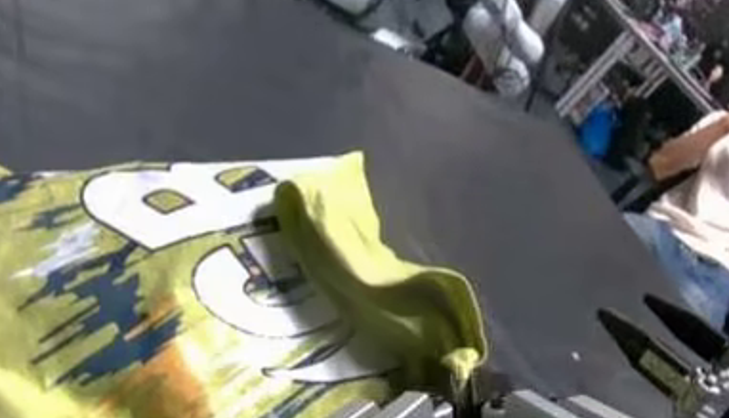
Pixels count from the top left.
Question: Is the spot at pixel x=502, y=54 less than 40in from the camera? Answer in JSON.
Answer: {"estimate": false}

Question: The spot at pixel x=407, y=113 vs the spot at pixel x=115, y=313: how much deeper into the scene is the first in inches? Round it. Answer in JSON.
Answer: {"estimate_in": 13}

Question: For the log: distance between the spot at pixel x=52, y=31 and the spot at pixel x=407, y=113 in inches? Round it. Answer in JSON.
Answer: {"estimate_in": 12}

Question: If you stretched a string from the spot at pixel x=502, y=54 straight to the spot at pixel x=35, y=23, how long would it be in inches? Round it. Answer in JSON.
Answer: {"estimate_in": 74}

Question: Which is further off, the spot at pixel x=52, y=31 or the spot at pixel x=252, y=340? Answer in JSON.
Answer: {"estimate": "spot at pixel x=52, y=31"}

